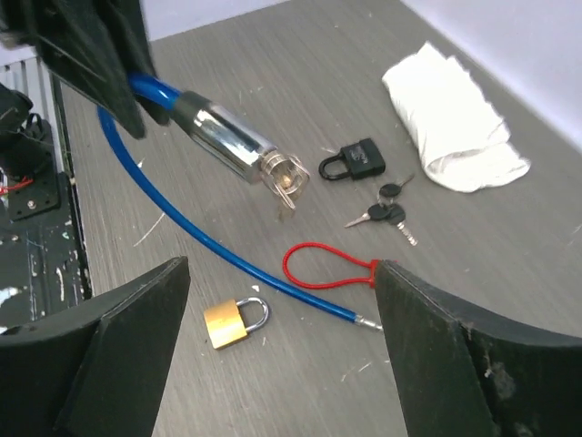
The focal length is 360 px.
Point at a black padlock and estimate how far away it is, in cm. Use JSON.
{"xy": [355, 161], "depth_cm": 50.0}
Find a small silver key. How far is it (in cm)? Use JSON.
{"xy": [376, 212], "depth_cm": 47.0}
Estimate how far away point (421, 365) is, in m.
0.099
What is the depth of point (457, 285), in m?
0.425
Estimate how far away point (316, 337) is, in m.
0.404
